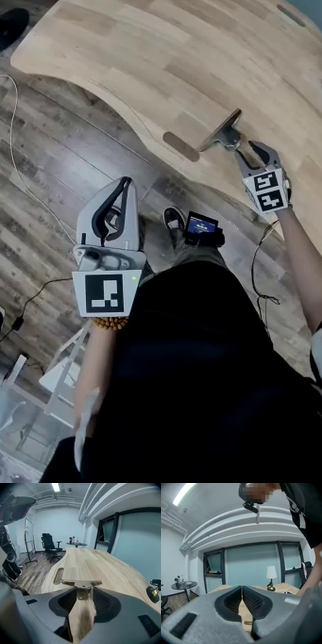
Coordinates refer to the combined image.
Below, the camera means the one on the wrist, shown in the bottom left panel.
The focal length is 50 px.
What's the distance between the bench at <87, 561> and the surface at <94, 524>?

197.7 cm

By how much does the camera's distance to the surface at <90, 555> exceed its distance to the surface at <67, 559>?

14.0 cm

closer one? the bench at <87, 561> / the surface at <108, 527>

The bench at <87, 561>

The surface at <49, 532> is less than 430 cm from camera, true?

Yes

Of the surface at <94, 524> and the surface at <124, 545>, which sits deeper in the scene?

The surface at <94, 524>

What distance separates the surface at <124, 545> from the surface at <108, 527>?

98.5 cm

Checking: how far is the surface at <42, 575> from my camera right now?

111.0 cm

